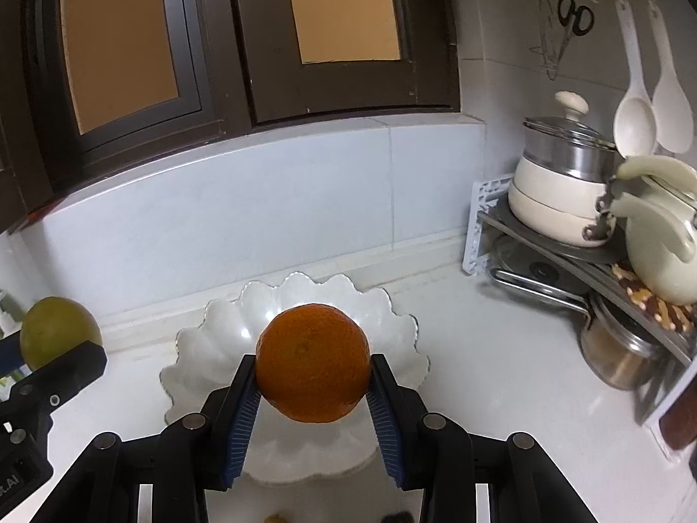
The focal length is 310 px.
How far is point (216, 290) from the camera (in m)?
0.446
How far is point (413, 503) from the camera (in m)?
0.223
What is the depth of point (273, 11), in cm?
30.8
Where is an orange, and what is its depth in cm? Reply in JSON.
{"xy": [312, 353], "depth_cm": 10.1}
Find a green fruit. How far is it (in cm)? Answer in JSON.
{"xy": [57, 324], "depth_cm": 10.6}
